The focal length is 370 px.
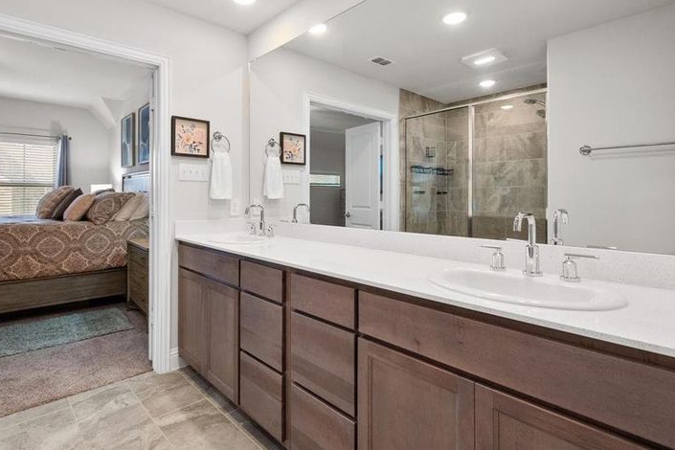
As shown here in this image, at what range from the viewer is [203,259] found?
6.82 feet

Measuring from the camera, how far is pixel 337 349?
1.34 metres

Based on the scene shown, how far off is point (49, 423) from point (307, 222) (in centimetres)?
174

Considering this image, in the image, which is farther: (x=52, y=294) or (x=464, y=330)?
(x=52, y=294)

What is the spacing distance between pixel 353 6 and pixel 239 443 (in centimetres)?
228

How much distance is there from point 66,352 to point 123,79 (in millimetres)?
3412

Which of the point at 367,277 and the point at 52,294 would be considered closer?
the point at 367,277

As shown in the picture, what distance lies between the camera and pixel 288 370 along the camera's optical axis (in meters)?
1.54

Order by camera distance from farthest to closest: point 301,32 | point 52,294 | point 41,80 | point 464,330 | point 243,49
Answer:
point 41,80
point 52,294
point 243,49
point 301,32
point 464,330

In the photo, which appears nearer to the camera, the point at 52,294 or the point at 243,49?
the point at 243,49

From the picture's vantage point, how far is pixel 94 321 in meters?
3.16

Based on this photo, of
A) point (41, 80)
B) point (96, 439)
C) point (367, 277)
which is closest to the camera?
point (367, 277)

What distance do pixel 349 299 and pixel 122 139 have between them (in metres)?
5.36

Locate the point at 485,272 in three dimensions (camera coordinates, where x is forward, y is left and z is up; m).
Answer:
(1.40, -0.52, -0.16)

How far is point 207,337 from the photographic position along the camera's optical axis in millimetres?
2068

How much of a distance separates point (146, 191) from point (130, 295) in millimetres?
1459

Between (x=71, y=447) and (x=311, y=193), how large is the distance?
177cm

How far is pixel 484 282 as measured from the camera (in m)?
1.41

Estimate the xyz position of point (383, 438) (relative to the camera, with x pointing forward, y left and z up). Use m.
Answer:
(1.21, -0.13, -0.66)

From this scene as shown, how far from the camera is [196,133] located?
2423 millimetres

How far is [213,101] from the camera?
8.25ft

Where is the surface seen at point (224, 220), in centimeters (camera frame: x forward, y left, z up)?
(263, 83, 3)

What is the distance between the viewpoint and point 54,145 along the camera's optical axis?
5.69 m
